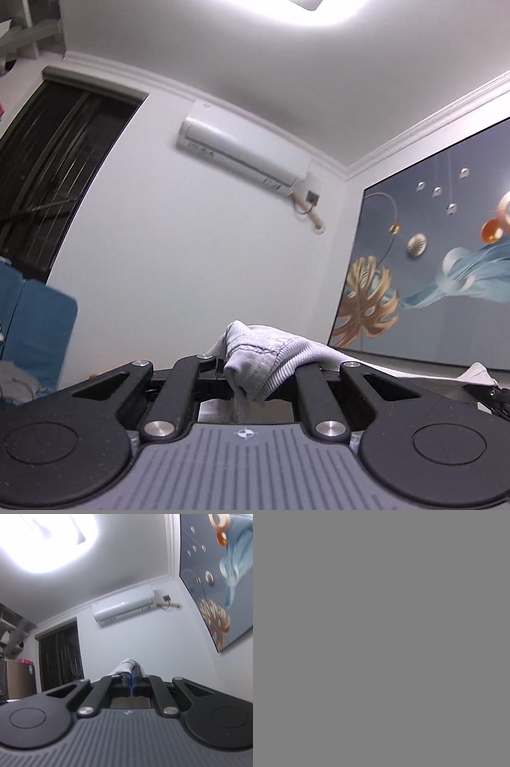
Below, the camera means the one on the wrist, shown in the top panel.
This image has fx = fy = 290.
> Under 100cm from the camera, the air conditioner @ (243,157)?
No
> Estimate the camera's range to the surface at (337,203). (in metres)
2.044m
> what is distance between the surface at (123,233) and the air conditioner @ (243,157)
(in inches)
32.8in
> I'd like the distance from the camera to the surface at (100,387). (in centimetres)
7.5cm
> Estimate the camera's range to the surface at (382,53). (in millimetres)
1073mm
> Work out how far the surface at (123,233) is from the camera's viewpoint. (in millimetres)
1557mm
